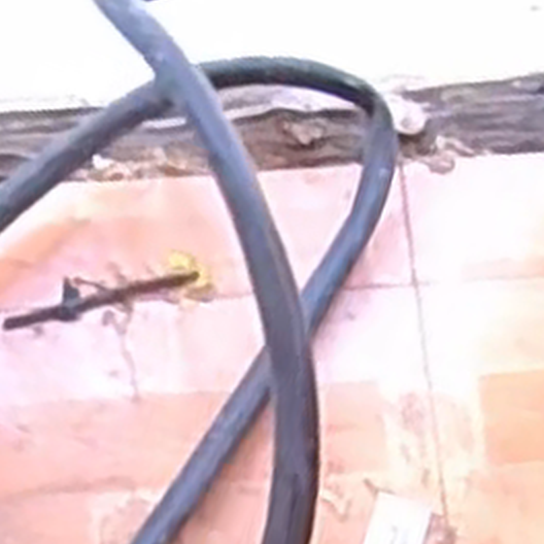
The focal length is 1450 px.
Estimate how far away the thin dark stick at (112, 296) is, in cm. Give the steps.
Edges: (3, 330), (197, 270)
True span ≈ 20.7 cm
Span in the image = √((197 − 3)² + (330 − 270)²) = 203 px
Depth = focal length × true span ÷ span in the image = 1450 × 20.7 ÷ 203 = 147.9 cm
